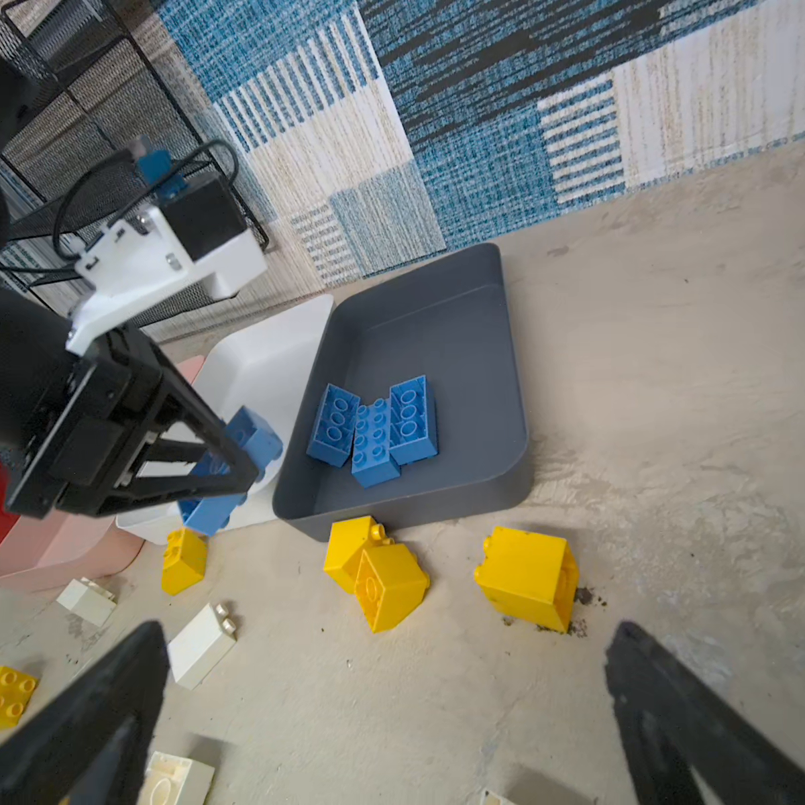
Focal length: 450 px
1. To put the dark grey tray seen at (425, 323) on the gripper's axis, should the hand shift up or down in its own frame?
You'd move down.
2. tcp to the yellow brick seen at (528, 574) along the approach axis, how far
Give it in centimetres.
Close to 9.8 centimetres.
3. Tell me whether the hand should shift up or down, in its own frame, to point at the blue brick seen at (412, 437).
For pointing at the blue brick seen at (412, 437), the required vertical shift in the gripper's frame is down.
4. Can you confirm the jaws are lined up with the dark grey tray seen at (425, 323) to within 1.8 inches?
no
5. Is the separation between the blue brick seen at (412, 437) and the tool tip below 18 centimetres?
no
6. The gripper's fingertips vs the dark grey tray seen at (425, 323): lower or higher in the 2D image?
In the 2D image, the gripper's fingertips appear lower than the dark grey tray seen at (425, 323).
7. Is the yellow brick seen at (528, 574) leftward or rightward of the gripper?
Hmm, right.
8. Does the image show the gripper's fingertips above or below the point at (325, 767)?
In the image, the gripper's fingertips are above the point at (325, 767).
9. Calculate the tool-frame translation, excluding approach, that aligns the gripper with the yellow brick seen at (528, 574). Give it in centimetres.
It's 6.9 centimetres to the right and 8.3 centimetres down.
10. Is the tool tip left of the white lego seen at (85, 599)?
no
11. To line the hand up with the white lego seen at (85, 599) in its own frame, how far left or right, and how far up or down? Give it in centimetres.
The in-plane displacement from the gripper axis to the white lego seen at (85, 599) amounts to 25.0 centimetres to the left and 22.2 centimetres down.
